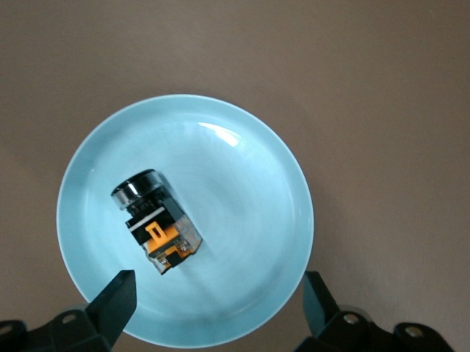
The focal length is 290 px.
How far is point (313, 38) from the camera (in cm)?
21.1
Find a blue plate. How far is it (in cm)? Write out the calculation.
Position in the image: (236, 177)
Opposite edges: (86, 138), (285, 302)
Size in the image = sqrt((285 - 86)^2 + (302 - 138)^2) = 258 px
Real size ≈ 18.6 cm
Depth = focal length * real size / size in the image = 290 * 18.6 / 258 = 20.9 cm
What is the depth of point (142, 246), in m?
0.192
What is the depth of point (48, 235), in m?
0.226
